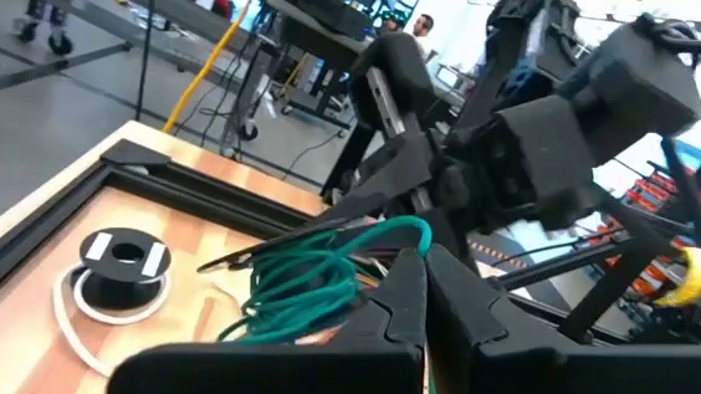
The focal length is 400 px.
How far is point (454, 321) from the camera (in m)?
0.069
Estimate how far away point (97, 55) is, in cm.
252.9
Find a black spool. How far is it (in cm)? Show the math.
Position in the image: (124, 256)
Opposite edges: (110, 308), (132, 229)
Apparent size = sqrt((132 - 110)**2 + (308 - 229)**2) = 82 px
Actual size ~ 6.9 cm
Distance = focal length * actual size / apparent size = 400 * 6.9 / 82 = 33.7 cm
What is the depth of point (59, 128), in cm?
173.3
